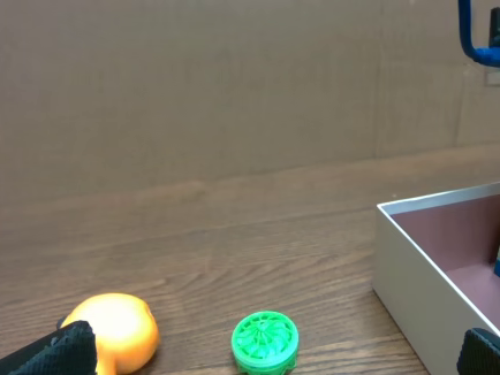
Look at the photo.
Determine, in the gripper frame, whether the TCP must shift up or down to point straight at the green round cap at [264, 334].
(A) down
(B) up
A
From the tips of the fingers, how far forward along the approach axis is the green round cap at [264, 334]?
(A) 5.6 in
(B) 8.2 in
A
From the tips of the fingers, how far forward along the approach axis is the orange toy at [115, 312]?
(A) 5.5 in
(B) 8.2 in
A
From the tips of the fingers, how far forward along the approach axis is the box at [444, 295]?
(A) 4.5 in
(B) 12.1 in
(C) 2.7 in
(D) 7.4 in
A
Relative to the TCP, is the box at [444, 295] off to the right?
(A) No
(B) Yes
B
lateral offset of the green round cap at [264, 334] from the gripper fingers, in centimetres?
1.2 cm left.
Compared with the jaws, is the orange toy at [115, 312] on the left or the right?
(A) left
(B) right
A
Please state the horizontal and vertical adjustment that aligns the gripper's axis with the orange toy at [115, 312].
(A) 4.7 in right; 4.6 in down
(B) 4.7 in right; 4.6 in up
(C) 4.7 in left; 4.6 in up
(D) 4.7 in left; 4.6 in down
D
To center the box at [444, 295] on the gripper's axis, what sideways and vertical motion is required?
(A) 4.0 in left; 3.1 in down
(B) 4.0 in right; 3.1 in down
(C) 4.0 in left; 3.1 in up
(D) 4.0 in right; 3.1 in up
B
